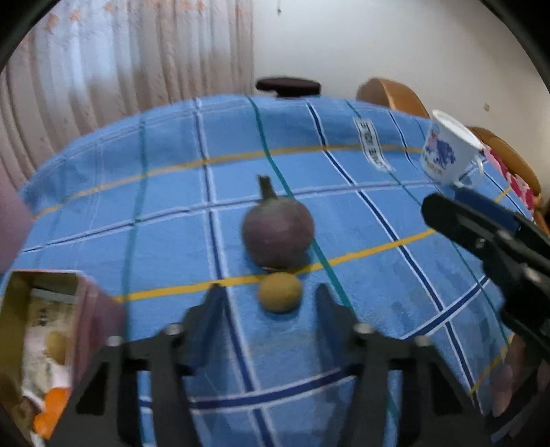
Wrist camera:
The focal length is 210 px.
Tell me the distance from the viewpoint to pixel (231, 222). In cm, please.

about 17.4 cm

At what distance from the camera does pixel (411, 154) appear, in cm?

about 27.3 cm

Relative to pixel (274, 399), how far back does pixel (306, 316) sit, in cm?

about 3.5 cm

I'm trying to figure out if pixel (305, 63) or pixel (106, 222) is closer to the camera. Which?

pixel (106, 222)

